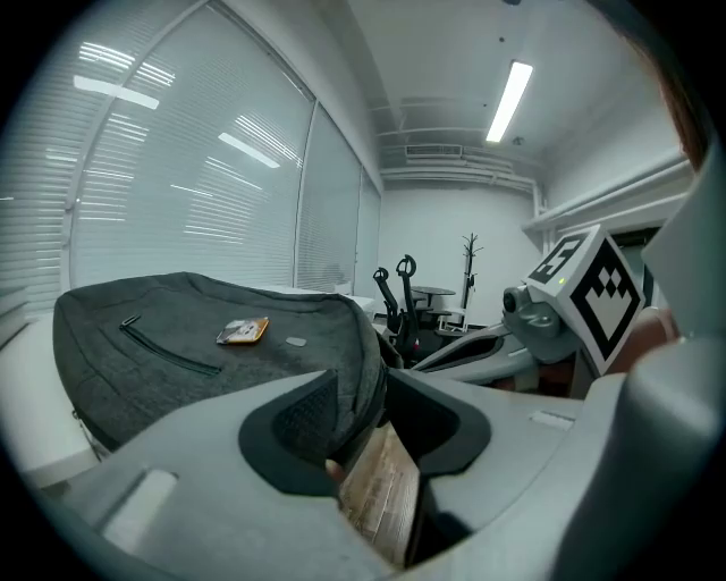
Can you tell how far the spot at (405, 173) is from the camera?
266.8 cm.
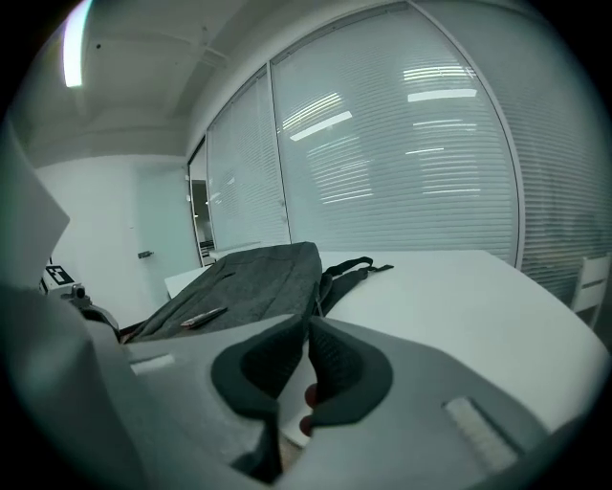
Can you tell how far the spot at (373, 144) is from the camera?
50.1 cm.
